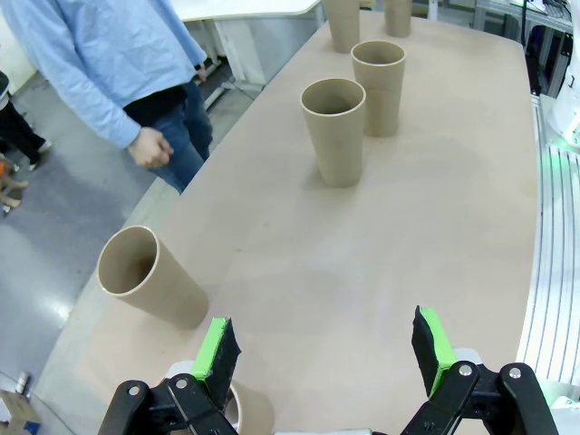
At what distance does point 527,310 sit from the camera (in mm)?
484

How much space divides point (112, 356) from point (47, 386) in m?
1.569

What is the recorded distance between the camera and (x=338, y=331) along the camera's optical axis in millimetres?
405

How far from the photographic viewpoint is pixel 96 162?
220.5 cm

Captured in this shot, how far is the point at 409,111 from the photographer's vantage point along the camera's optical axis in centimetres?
59.7

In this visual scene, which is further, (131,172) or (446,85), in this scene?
(131,172)

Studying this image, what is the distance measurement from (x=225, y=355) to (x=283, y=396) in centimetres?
30.3

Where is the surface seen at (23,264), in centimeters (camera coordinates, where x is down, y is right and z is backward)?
(29.0, -196.1, -181.6)

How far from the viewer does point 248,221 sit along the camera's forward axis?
0.523m

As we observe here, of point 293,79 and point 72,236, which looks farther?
point 72,236

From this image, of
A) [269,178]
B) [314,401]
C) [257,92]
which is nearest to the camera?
[314,401]

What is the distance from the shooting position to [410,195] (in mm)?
494

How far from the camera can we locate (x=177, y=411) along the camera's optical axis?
86mm

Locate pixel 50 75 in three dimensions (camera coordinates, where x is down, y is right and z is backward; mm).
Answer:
(-311, -505, -503)

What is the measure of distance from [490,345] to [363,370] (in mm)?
171

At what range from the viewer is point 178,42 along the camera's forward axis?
700mm

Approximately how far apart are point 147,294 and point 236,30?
2.075 meters

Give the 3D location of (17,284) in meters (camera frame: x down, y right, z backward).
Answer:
(0.426, -1.955, -1.732)

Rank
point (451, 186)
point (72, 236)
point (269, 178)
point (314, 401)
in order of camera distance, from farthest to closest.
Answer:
point (72, 236)
point (269, 178)
point (451, 186)
point (314, 401)

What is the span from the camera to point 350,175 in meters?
0.500

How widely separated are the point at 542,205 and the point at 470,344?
0.443m

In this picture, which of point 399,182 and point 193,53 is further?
point 193,53

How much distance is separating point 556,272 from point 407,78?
0.527m
